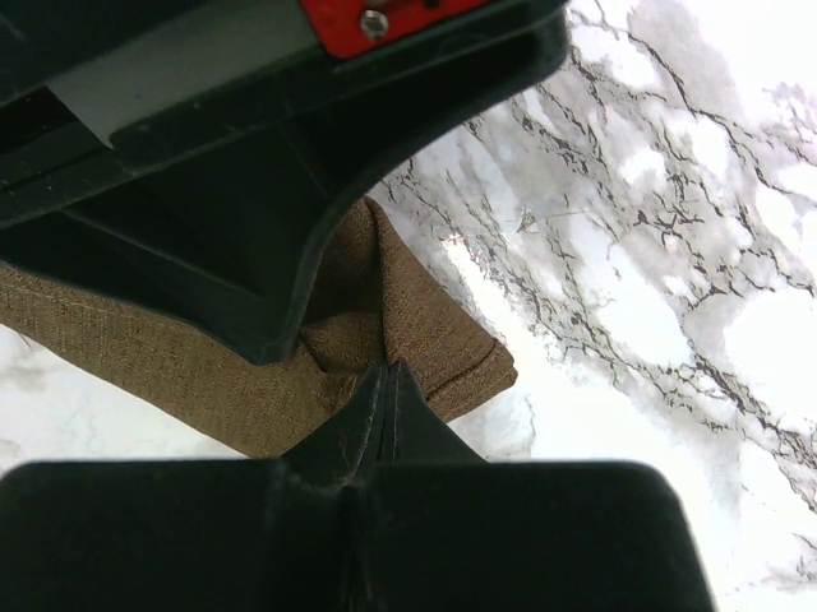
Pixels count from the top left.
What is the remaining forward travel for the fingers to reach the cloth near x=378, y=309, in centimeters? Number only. 2.3
